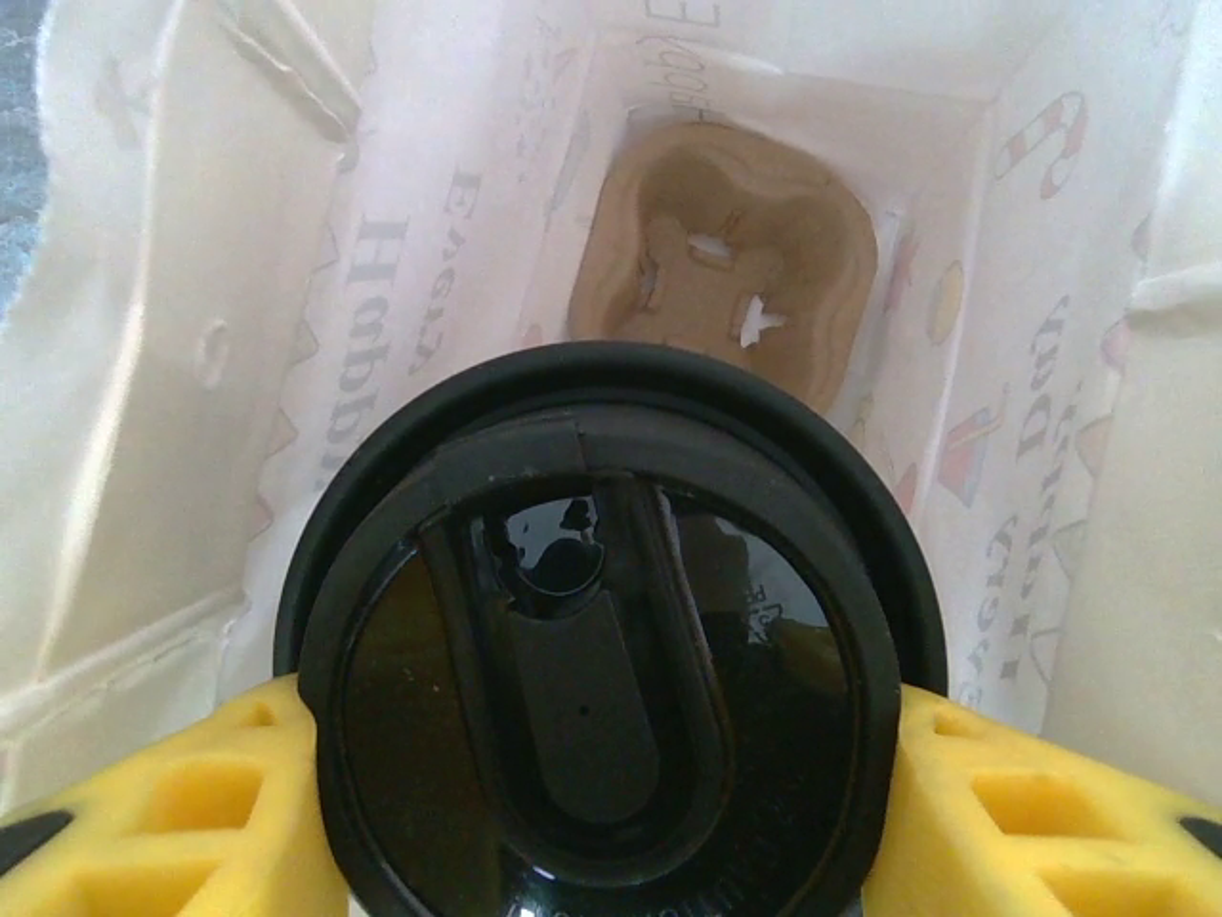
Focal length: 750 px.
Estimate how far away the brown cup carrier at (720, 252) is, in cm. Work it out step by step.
Real size ≈ 10.1 cm
Edge pixels: (596, 216), (867, 296)
Apparent size = √((867 − 596)² + (296 − 216)²) = 283 px
Distance = focal length × real size / apparent size = 750 × 10.1 / 283 = 26.8 cm
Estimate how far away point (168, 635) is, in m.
0.106
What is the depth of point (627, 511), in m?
0.078
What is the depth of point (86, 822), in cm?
6.1
